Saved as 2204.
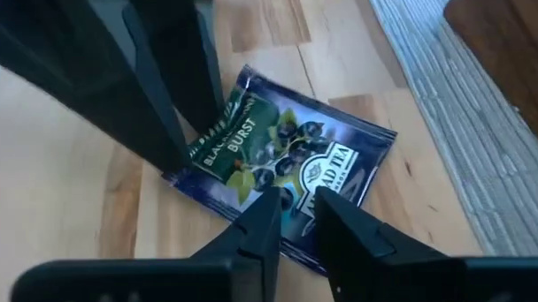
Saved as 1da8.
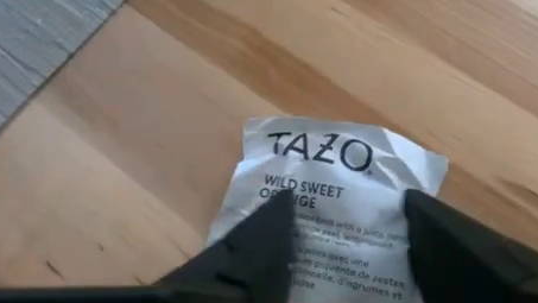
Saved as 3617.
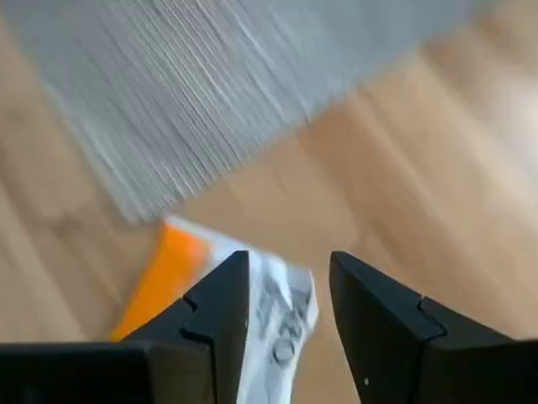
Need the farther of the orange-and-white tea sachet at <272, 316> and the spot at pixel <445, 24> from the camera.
Given the orange-and-white tea sachet at <272, 316> and the spot at pixel <445, 24>, the farther one from the lens is the spot at pixel <445, 24>.
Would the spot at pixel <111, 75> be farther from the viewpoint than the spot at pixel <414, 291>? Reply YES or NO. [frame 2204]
YES.
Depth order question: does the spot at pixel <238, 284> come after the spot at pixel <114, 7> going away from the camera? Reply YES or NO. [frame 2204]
NO.
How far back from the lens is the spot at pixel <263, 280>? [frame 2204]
The z-distance from the camera to the spot at pixel <263, 280> is 6.2 centimeters.
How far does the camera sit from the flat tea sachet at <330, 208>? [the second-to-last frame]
The z-distance from the camera to the flat tea sachet at <330, 208> is 9.4 centimeters.
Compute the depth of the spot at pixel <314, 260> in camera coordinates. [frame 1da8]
The spot at pixel <314, 260> sits 9.4 centimeters from the camera.
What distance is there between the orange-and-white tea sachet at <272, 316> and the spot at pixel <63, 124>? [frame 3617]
Measured point to point, the orange-and-white tea sachet at <272, 316> and the spot at pixel <63, 124> are 13.8 centimeters apart.
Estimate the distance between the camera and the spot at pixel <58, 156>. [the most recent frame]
The spot at pixel <58, 156> has a depth from the camera of 17.4 centimeters.
